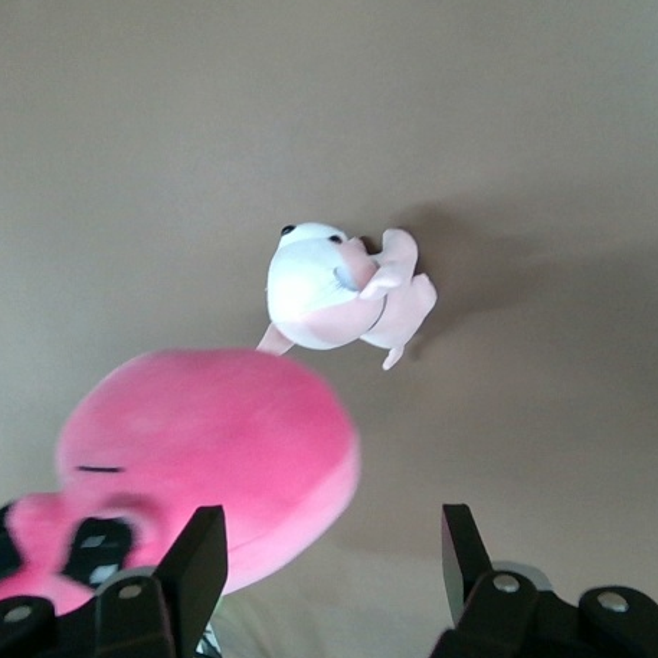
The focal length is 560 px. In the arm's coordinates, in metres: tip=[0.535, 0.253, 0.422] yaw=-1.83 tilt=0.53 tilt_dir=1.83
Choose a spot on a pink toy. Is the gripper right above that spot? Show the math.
Pink toy: pixel (208, 452)
Where the gripper would land: (561, 239)
Error right in the picture ≈ -0.075 m
Error up in the picture ≈ -0.014 m
Picture right, in the arm's axes = (cos(yaw), sin(yaw)) = (cos(-1.83), sin(-1.83)) = (-0.256, -0.967)
Picture up, in the arm's axes = (-sin(yaw), cos(yaw)) = (0.967, -0.256)
Move = error right * picture right + error up * picture up = -0.075 * (-0.256, -0.967) + (-0.014) * (0.967, -0.256) = (0.006, 0.076) m
Target = tip + move = (0.535, 0.253) + (0.006, 0.076) = (0.541, 0.329) m
Length of the move = sqrt(0.006^2 + 0.076^2) = 0.076 m
Lined up (within 0.02 m)? 0.076 >= 0.02, so no
